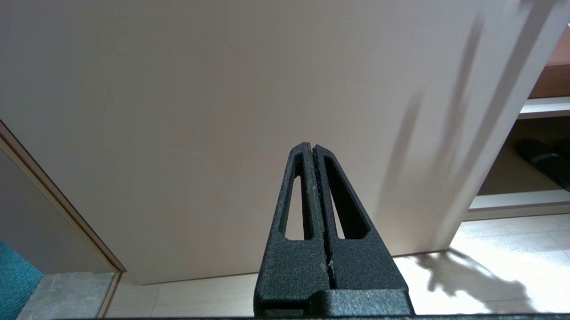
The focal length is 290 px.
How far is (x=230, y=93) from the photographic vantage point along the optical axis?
0.480 metres

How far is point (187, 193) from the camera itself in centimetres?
61.5

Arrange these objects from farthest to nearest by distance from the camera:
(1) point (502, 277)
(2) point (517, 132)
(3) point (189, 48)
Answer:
1. (2) point (517, 132)
2. (1) point (502, 277)
3. (3) point (189, 48)

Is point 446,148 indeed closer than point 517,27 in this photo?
No

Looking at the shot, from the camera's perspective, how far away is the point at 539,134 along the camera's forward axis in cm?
111.9

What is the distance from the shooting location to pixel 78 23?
1.293ft

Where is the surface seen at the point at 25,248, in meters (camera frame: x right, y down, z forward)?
(-0.708, 0.226, 0.786)

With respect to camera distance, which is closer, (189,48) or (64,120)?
(189,48)

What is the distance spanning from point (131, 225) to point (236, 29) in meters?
0.500

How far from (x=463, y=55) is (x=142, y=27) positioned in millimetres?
505

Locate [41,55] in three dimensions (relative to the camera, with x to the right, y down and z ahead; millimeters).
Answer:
(-353, -161, 416)

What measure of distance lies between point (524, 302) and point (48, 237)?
4.099 ft

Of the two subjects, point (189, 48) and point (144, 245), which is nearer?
point (189, 48)

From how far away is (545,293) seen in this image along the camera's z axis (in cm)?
76.7

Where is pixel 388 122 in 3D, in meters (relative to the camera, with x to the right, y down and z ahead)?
(0.199, -0.083, 0.548)

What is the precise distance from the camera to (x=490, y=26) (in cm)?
44.9

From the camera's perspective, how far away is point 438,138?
0.586m

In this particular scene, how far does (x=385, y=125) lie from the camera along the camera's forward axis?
0.551 meters

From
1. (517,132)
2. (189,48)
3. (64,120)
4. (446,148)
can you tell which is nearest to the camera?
(189,48)

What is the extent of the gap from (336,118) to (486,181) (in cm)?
77.5

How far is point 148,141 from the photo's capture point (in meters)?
0.523

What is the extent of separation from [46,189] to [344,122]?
0.616 m

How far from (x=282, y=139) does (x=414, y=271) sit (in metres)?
0.582
